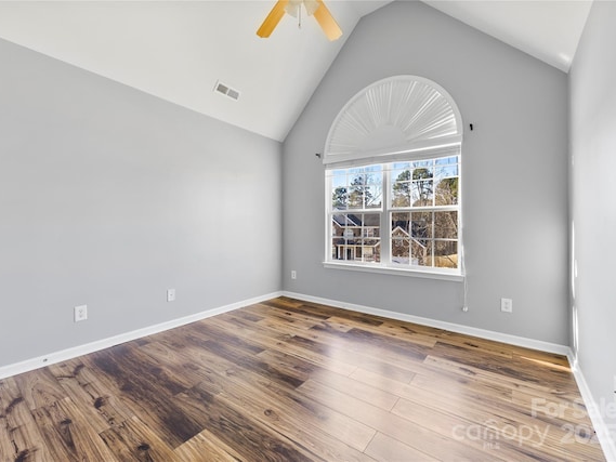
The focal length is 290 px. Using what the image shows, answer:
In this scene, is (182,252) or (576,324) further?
(182,252)

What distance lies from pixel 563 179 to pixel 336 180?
89.6 inches

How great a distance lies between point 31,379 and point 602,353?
353 centimetres

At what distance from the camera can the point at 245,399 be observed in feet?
5.87

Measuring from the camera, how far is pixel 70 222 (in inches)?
89.3

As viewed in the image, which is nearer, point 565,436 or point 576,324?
point 565,436

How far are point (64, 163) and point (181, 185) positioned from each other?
101 centimetres

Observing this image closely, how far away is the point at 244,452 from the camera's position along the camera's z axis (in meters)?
1.37

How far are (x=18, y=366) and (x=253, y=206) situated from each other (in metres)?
2.70

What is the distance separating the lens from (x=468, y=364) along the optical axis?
2.27m

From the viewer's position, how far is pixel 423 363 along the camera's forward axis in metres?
2.29

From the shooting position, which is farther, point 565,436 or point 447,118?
point 447,118

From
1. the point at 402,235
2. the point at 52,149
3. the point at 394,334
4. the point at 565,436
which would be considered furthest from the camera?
the point at 402,235

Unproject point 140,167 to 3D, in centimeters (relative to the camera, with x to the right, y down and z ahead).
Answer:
(-163, -62, 270)

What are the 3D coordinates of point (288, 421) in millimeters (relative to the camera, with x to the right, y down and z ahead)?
(-113, 1068, 1597)

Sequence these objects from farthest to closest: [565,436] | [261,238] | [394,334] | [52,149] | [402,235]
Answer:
[261,238]
[402,235]
[394,334]
[52,149]
[565,436]

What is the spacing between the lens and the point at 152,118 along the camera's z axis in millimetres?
2790

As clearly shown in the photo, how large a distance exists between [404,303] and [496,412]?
157 centimetres

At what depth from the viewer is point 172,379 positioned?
6.57ft

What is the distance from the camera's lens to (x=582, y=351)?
1992mm

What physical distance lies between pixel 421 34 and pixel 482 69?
0.78 m

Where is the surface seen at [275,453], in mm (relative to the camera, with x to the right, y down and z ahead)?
(-160, 1075, 1371)

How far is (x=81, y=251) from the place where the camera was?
2.34m
